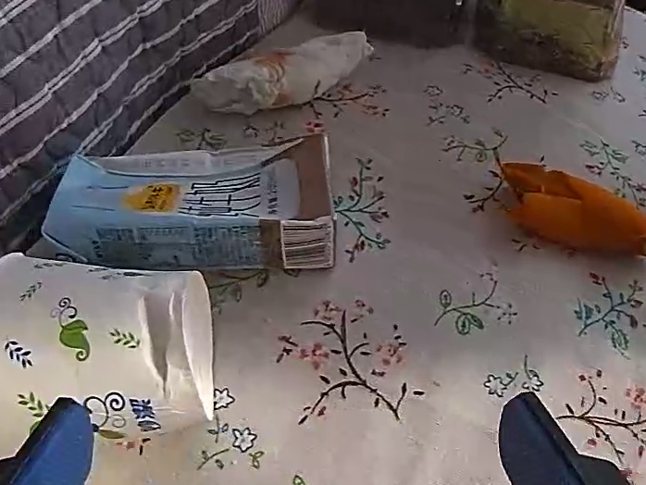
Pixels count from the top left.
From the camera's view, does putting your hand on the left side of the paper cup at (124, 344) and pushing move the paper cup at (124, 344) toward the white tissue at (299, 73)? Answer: yes
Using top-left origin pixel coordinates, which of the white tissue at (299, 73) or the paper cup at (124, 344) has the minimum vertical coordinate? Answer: the white tissue
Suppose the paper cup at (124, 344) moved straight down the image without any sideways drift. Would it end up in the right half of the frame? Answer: no
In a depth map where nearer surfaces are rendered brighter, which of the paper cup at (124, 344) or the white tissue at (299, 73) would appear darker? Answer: the white tissue
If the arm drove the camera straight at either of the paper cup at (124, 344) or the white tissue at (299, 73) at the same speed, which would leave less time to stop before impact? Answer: the paper cup
